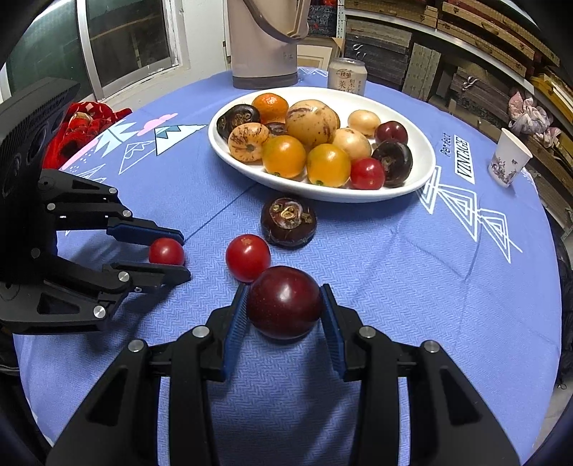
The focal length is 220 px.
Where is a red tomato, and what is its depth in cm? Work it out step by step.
Location: (247, 256)
Endpoints: (230, 272), (264, 240)
Span in the image = sqrt((264 - 230)**2 + (272 - 240)**2) = 47 px
Actual span ~ 2.9 cm
Depth = focal length * actual span / span in the image = 220 * 2.9 / 47 = 13.6 cm
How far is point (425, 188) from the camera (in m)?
0.20
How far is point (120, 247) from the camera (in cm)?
16.2
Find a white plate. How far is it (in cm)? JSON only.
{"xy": [343, 102], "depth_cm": 28.7}
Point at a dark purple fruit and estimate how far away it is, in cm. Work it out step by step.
Location: (287, 220)
Endpoints: (261, 217), (316, 227)
Span in the image = sqrt((316 - 261)**2 + (227 - 217)**2) = 56 px
Actual span ~ 4.0 cm
Depth = focal length * actual span / span in the image = 220 * 4.0 / 56 = 15.7 cm
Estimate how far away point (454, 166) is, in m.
0.24
